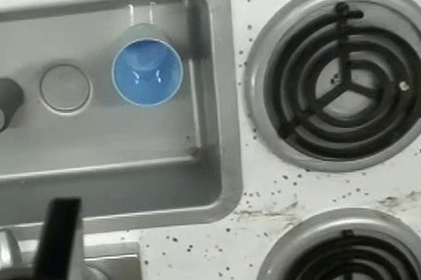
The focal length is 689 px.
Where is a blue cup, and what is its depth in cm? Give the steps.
Pixel: (146, 70)
Opposite edges: (112, 72), (184, 72)
Size in pixels = 184 - 112 = 72 px
Physical size ≈ 4.8 cm
Depth = focal length · physical size / size in pixels = 689 · 4.8 / 72 = 45.9 cm
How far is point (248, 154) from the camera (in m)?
0.486
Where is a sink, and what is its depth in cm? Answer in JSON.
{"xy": [53, 146], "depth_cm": 55.3}
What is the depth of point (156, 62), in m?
0.465
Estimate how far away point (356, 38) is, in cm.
44.4
